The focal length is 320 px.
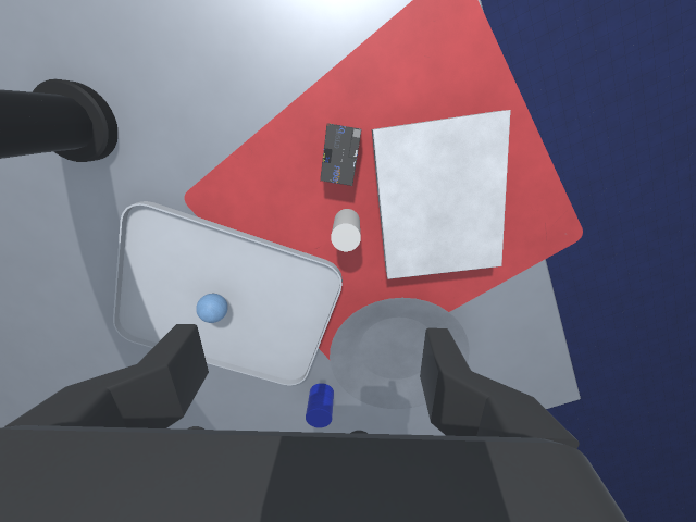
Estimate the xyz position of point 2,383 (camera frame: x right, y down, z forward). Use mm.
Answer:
(-610, 216, 567)

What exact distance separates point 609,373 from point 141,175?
1.903 metres

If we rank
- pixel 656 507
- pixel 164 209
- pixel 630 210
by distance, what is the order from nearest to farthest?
pixel 164 209 < pixel 630 210 < pixel 656 507

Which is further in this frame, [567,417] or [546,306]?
[567,417]

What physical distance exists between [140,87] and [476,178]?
1.344 ft

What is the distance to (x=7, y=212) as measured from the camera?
442mm

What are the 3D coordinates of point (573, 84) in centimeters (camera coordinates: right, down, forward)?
(71.2, -55.8, 101.3)

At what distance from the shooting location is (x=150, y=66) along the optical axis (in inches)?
14.55

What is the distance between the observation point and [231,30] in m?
0.354

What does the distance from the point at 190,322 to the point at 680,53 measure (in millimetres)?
1526

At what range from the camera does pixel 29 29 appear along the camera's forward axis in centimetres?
35.8

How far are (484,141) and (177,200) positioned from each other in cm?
39.2

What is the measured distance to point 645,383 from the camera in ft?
4.867

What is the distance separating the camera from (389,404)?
0.539 m

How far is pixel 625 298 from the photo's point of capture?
4.301 ft

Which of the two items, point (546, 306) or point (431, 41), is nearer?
point (431, 41)

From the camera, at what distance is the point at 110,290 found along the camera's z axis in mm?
488
